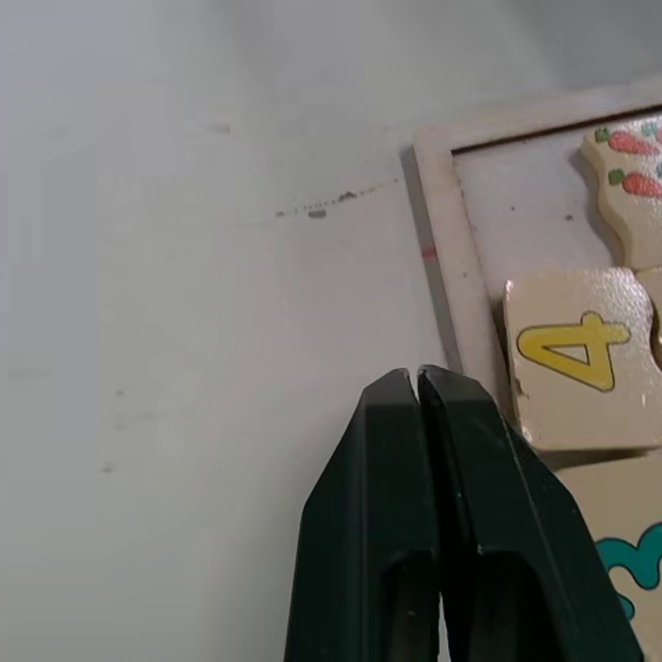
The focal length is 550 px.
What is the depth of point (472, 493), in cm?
6.4
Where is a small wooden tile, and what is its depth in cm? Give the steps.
Position in the image: (590, 387)
Endpoints: (580, 270), (598, 447)
Apparent span = √((598 - 580)² + (447 - 270)²) = 178 px
Actual span ≈ 3.6 cm
Depth = focal length × actual span / apparent span = 550 × 3.6 / 178 = 11.1 cm
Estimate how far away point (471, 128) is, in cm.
13.0
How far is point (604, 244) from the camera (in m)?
0.113
